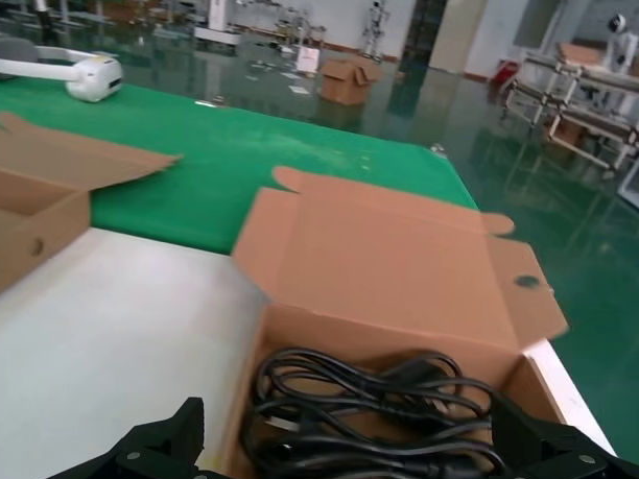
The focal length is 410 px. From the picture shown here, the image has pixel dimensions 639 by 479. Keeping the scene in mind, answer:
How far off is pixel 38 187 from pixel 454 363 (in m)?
0.481

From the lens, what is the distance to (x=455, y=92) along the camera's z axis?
5166 mm

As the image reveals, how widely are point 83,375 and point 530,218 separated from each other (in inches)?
120.62

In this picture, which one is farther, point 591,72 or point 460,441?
point 591,72

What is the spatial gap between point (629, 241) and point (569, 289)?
1169mm

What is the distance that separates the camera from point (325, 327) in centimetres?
35.7

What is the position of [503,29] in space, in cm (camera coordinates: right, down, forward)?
(252.2, -287.3, 555.0)

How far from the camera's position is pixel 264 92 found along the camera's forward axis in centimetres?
370.1

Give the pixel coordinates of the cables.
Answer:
[374,404]

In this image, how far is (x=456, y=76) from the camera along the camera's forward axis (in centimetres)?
596.3

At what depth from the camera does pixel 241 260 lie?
1.221 ft

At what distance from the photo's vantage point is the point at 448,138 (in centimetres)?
368.4

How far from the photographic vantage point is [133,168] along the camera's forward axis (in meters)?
0.578

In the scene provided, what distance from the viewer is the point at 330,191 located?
0.501 metres

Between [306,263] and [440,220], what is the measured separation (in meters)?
0.192

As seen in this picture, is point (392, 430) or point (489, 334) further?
point (489, 334)

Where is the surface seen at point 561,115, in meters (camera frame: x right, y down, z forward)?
(2.262, -1.163, 3.783)
